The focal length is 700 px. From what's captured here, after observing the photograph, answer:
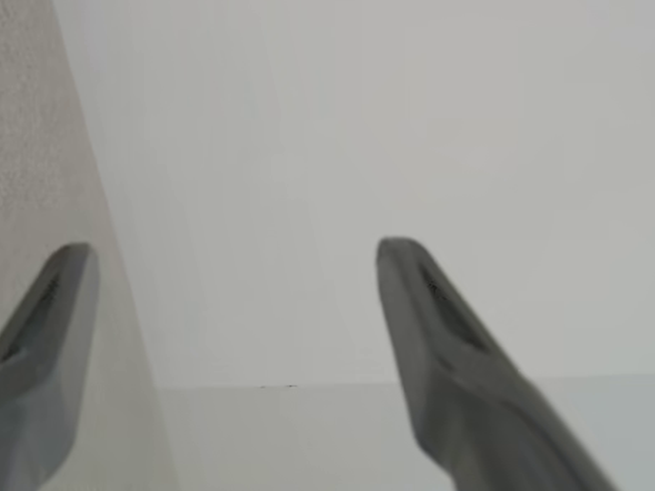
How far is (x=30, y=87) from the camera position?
1.030 feet

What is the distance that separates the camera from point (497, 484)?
7.3 centimetres

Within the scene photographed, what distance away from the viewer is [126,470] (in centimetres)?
43.7

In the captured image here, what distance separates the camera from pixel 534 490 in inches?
2.76
